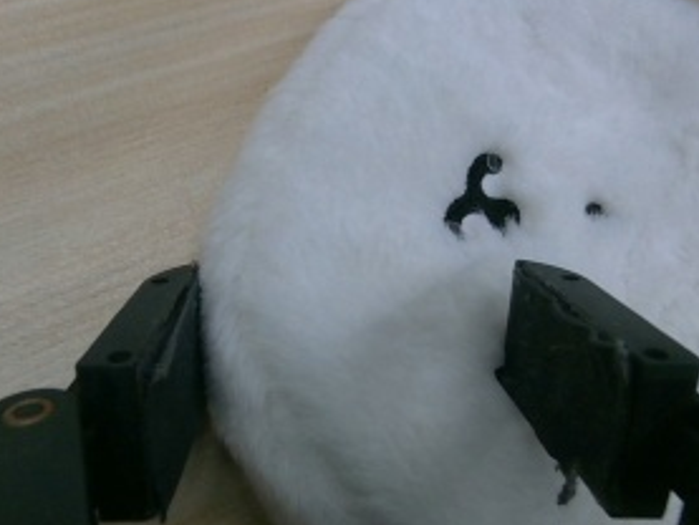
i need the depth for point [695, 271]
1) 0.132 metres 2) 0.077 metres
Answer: 1) 0.132 metres
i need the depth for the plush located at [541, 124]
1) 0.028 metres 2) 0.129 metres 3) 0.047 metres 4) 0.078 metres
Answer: 2) 0.129 metres
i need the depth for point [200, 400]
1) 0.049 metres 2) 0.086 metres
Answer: 2) 0.086 metres
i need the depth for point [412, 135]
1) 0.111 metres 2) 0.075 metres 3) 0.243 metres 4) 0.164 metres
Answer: 1) 0.111 metres
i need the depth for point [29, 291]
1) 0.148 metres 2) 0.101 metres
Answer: 2) 0.101 metres
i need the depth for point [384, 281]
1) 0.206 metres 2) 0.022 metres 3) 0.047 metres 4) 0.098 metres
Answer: 4) 0.098 metres
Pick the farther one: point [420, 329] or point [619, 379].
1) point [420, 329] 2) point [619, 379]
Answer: 1) point [420, 329]
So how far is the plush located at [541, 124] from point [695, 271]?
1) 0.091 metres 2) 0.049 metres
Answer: 2) 0.049 metres
